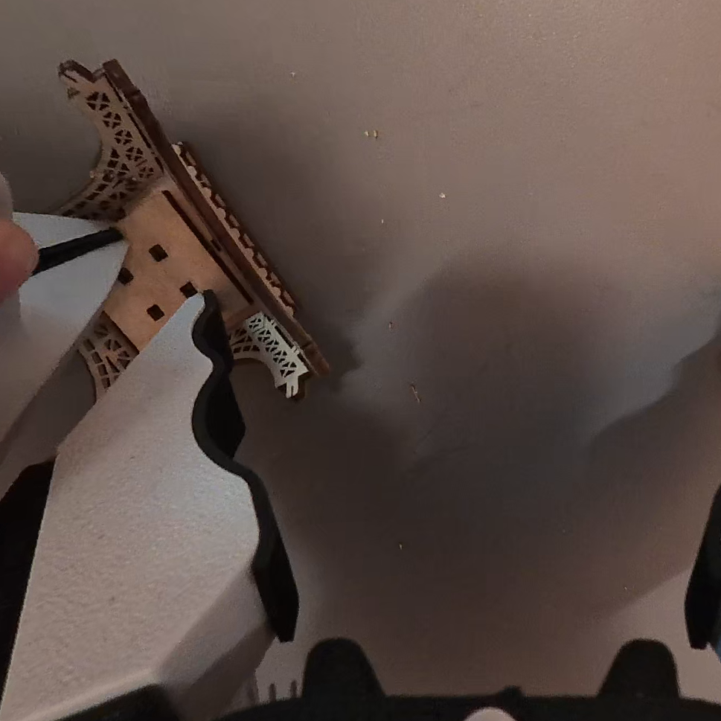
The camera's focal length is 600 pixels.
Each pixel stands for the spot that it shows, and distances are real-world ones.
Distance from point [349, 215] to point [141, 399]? about 6.9 centimetres
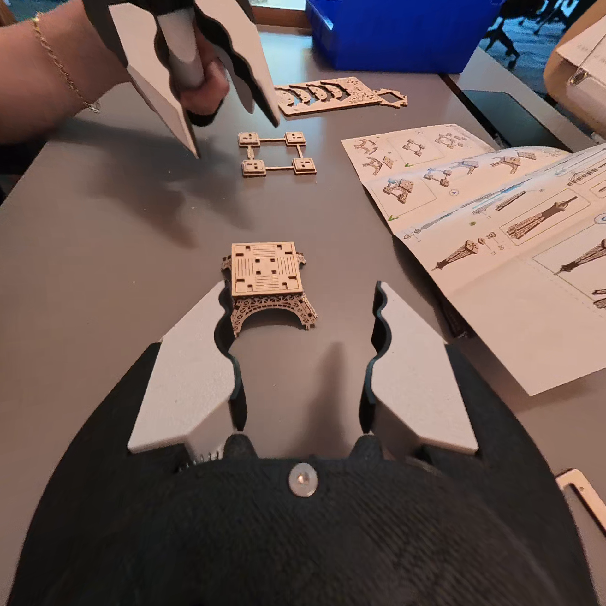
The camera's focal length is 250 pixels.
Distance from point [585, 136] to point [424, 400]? about 61.7 centimetres
